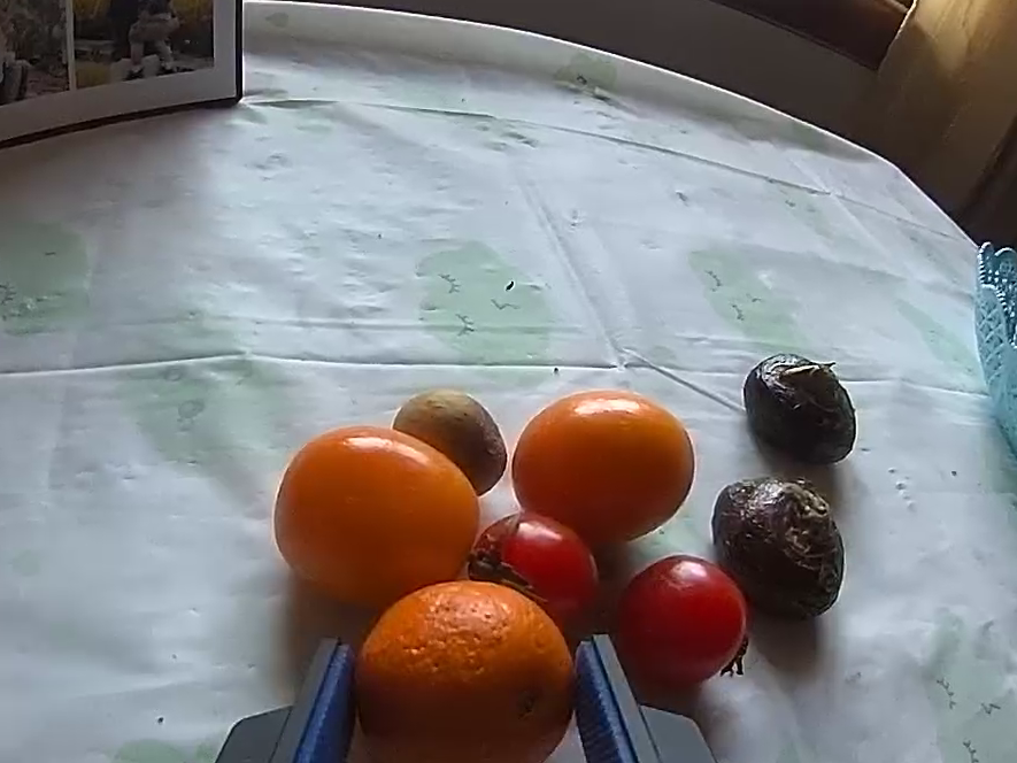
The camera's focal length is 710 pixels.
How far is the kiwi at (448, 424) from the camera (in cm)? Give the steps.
Physical size: about 2.7 cm
Endpoints: (412, 396), (504, 468)
Apparent size = sqrt((504 - 412)^2 + (468 - 396)^2) = 117 px
Depth = focal length * physical size / apparent size = 710 * 2.7 / 117 = 16.4 cm
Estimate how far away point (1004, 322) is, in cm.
23.4
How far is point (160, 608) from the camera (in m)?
0.137
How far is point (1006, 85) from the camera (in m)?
0.601
